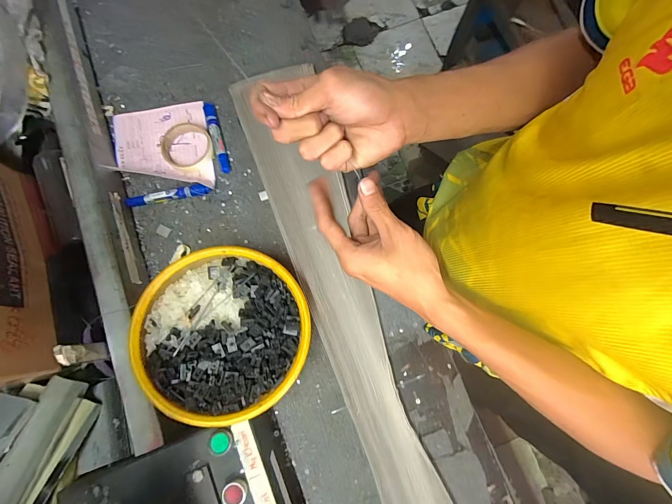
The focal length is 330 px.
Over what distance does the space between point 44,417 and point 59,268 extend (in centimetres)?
20.4

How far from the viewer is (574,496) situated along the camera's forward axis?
4.129 feet

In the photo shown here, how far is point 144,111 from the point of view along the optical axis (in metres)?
0.590

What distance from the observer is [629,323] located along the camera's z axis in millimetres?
193

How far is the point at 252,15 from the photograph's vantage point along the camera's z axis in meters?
0.636

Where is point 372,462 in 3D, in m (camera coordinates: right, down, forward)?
(0.052, 0.306, 0.473)

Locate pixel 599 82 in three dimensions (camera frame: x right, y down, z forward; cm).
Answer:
(17.5, -11.3, 21.7)

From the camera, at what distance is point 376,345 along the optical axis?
513 millimetres

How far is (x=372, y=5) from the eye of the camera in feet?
5.823

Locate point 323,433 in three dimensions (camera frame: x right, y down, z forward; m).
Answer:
(-0.019, 0.276, 0.495)

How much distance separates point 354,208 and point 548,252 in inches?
7.13

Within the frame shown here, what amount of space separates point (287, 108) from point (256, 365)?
1.093 feet

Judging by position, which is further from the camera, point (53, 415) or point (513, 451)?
point (513, 451)

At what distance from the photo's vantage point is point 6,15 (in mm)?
459

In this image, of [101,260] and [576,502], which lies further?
[576,502]

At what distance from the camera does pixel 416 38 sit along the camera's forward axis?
174.6 centimetres

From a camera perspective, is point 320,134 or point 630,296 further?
point 320,134

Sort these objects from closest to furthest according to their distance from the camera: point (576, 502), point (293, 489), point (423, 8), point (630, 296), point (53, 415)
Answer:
point (630, 296), point (53, 415), point (293, 489), point (576, 502), point (423, 8)

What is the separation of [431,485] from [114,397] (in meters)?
0.461

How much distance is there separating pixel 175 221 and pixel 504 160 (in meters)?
0.502

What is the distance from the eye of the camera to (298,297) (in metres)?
0.480

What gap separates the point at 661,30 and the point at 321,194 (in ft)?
0.819

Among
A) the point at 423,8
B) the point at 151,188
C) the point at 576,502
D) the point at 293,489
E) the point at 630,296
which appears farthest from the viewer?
the point at 423,8
